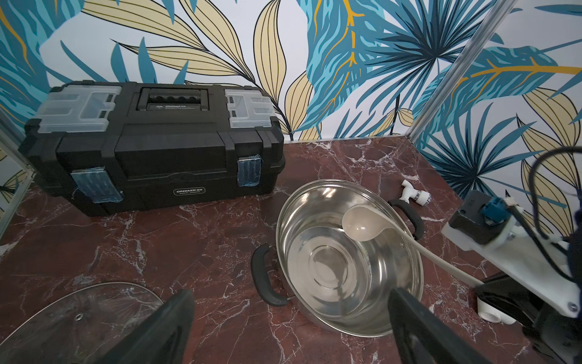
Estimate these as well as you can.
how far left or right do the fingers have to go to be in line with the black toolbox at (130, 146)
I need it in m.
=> 0.26 m left
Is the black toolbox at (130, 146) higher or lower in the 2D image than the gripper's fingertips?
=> higher
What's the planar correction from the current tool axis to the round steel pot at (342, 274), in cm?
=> 11 cm right; 28 cm down
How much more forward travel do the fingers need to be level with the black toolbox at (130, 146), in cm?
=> approximately 25 cm
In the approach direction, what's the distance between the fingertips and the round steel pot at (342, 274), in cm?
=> approximately 24 cm
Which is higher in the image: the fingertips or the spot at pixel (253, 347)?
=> the fingertips
